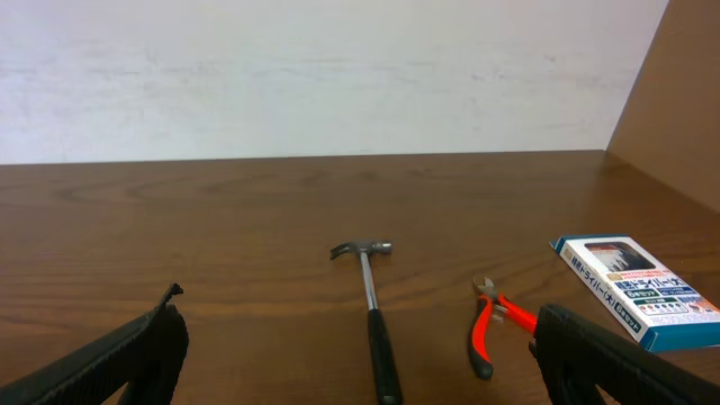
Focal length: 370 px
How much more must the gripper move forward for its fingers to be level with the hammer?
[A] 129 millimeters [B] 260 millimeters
B
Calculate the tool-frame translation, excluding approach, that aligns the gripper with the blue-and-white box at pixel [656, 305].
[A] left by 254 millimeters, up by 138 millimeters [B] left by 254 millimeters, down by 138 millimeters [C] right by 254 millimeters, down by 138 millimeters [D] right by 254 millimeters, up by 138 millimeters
C
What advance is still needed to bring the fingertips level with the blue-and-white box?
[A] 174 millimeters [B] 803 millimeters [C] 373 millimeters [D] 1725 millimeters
A
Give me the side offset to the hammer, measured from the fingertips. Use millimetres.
Right by 8 millimeters.
